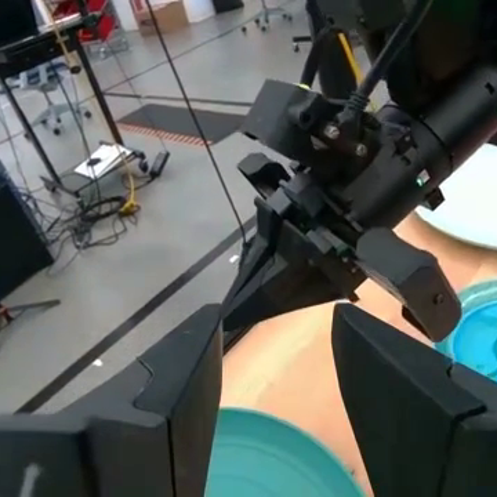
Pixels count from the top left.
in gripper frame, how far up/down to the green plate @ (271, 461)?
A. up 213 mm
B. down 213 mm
B
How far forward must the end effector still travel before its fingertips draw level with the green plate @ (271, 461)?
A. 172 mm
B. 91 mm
A
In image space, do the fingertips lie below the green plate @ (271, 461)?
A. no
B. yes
A
